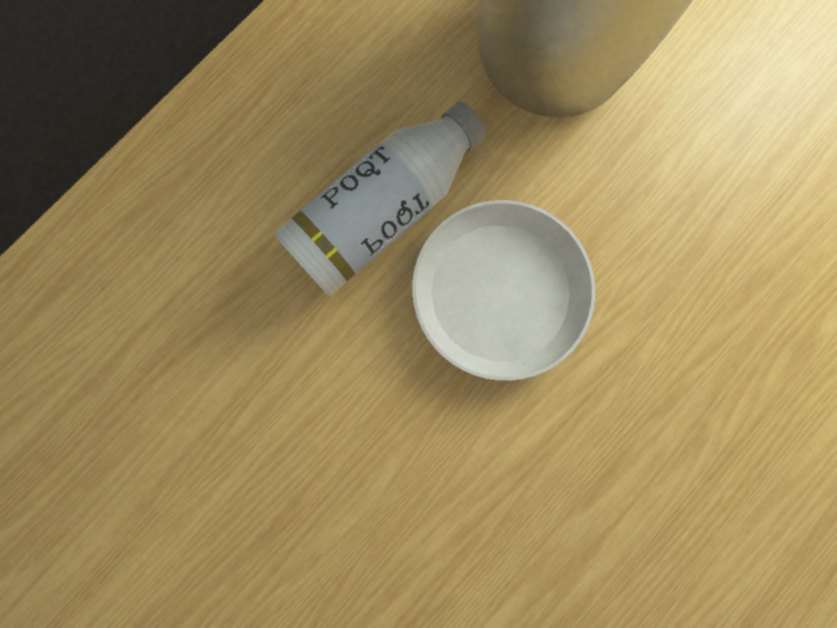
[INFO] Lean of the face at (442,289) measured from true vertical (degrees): 90
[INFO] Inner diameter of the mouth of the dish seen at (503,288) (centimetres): 11.7
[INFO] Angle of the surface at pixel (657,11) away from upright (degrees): 0
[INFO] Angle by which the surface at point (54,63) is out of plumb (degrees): 0
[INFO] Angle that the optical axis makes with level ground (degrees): 83
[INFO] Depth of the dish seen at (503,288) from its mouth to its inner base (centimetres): 1.5
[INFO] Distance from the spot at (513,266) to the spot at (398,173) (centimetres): 10.4
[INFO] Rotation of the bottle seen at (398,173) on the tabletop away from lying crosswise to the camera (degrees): 42
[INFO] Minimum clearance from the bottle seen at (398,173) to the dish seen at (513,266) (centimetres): 1.2
